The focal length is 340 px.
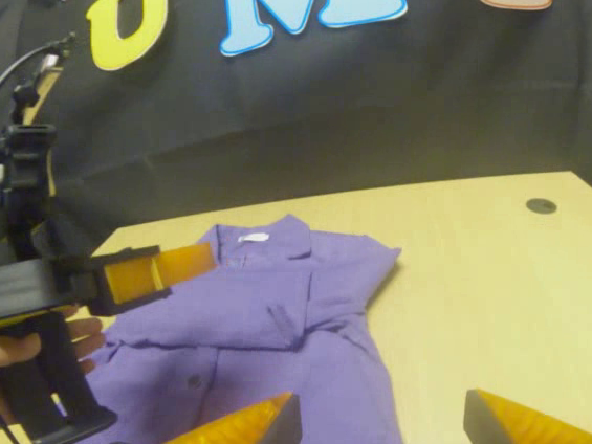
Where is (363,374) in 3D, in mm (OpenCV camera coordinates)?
(54, 155, 268)

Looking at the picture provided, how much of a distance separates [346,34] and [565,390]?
2.039ft

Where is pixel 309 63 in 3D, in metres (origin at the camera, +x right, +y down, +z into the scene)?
(0.007, -0.313, 0.528)

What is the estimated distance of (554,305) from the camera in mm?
258

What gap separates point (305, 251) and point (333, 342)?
0.172 metres

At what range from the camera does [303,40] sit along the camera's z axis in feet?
1.666

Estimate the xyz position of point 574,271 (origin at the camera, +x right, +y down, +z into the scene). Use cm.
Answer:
(31.4, 6.1, 28.1)

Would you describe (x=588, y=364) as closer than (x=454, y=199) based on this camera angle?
Yes

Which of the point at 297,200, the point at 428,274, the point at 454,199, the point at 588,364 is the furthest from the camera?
the point at 297,200

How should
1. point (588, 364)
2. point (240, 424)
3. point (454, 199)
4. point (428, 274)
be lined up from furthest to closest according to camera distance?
point (454, 199), point (428, 274), point (588, 364), point (240, 424)

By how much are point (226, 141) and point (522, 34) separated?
0.600m

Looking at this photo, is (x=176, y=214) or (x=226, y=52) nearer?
(x=226, y=52)

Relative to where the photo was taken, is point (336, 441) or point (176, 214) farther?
point (176, 214)

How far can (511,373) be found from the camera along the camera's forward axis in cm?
21.8

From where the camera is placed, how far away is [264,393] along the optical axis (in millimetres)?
281

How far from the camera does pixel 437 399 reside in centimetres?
22.6

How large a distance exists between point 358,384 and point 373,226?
29.1 cm

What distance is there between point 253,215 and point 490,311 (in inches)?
19.16

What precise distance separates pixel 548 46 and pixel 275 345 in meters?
0.671

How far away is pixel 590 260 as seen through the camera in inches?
11.17

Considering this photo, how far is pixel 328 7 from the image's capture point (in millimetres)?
458

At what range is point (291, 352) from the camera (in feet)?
1.041

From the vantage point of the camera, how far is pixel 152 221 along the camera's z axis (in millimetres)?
833
